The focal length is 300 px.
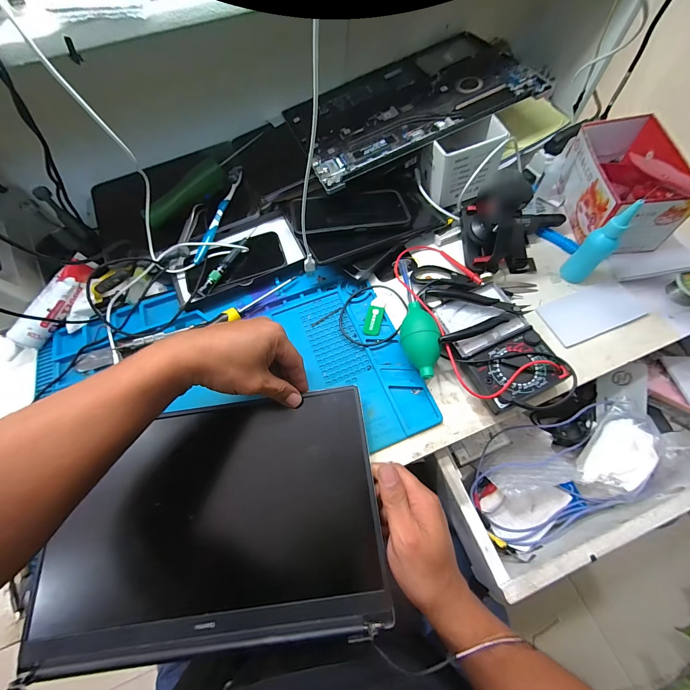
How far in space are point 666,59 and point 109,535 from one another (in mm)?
1768

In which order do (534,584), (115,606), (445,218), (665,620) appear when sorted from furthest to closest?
(665,620), (445,218), (115,606), (534,584)

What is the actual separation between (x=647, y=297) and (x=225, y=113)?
0.73 meters

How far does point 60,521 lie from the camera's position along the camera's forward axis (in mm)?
242

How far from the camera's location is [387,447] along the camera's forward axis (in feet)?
1.17

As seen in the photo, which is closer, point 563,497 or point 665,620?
point 563,497

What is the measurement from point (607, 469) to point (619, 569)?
82.8cm

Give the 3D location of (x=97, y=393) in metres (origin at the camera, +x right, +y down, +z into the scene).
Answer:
(-0.193, 0.038, 0.237)

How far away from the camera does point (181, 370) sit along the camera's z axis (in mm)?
269

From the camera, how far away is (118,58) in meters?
0.41

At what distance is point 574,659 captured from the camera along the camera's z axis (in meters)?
0.81

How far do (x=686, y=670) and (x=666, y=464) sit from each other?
0.87 meters

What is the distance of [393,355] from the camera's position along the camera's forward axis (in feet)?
1.33

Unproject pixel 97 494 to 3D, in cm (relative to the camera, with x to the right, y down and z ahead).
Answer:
(-29.4, 17.8, 36.2)

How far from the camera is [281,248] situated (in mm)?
470

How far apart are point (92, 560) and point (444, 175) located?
0.68 meters

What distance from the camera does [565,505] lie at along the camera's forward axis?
1.263 feet

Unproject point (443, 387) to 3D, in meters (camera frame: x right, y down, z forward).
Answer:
(0.126, 0.054, 0.386)

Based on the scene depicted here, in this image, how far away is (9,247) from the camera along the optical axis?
434 millimetres

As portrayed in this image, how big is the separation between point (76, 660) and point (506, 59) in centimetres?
93.3

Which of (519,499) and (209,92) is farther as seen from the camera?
(209,92)

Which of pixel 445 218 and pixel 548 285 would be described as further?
pixel 445 218

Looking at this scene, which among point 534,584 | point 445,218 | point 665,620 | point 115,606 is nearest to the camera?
point 534,584
